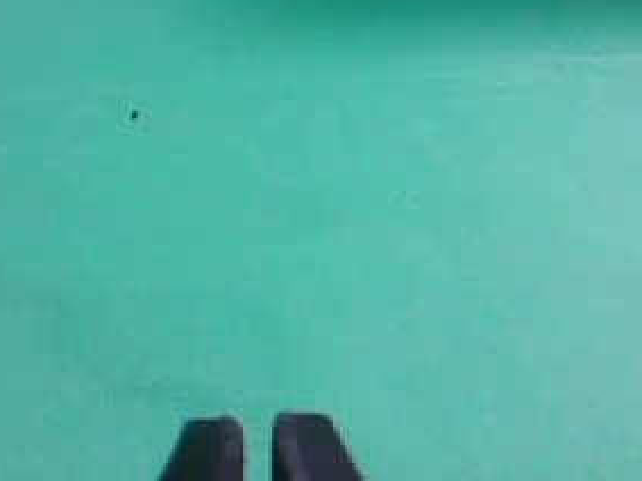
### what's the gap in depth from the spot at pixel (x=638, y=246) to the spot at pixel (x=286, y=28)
About 8.7 cm.

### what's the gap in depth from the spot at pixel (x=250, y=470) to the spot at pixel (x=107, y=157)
About 26.0 cm.

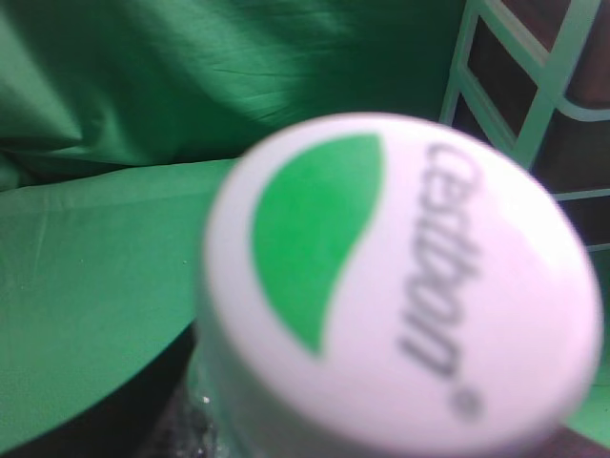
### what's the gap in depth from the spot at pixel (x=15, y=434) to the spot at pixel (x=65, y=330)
About 6.8 cm.

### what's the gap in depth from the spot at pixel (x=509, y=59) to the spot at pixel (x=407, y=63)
About 12.9 cm.

